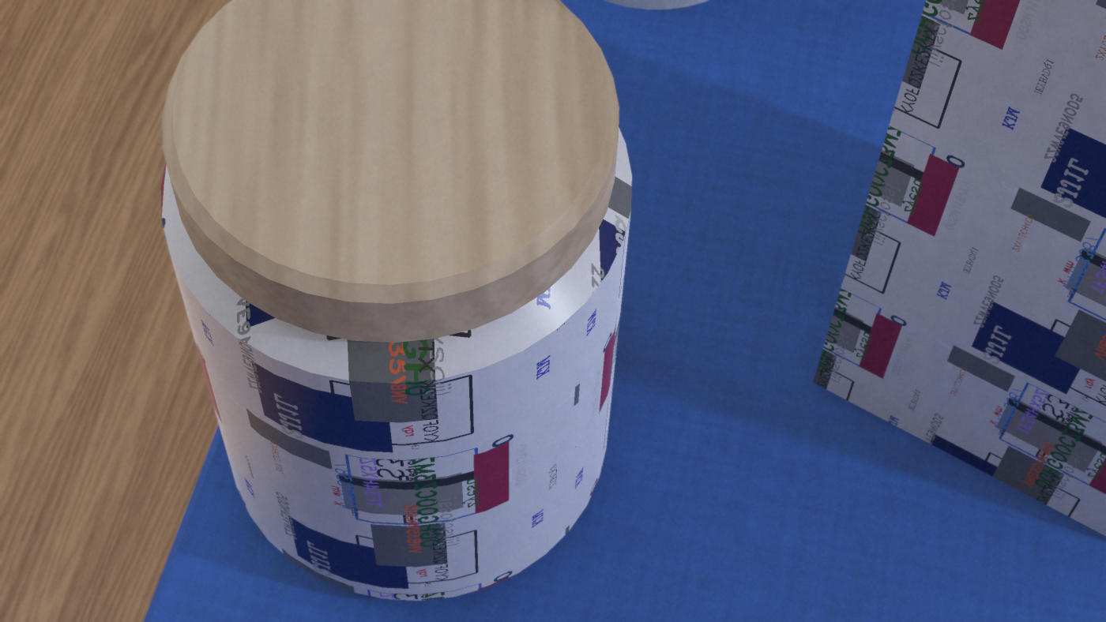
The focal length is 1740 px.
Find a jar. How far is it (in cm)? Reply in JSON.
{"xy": [402, 276], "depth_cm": 25.7}
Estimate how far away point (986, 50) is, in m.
0.276
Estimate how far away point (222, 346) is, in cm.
28.3
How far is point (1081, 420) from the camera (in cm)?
33.4
